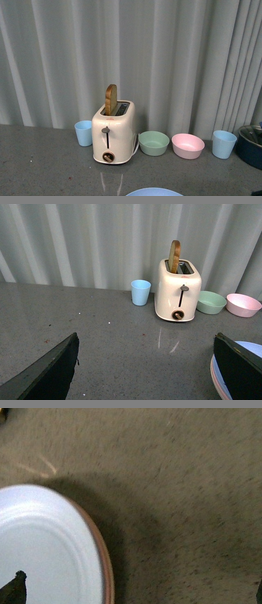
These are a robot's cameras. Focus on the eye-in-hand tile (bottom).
The pink plate near [107, 589] — how much sideways and how much up or down to line up?
=> 15mm to the left, then 91mm down
Please estimate how far the pink plate near [107, 589] lies ahead of the gripper tips along its pointing axis.
=> Approximately 94mm
Tell me how much farther the gripper must advance to line up with the light blue plate near [41, 554].
=> Approximately 153mm
Does the light blue plate near [41, 554] appear on the left or right relative to the tool tip?
=> Left
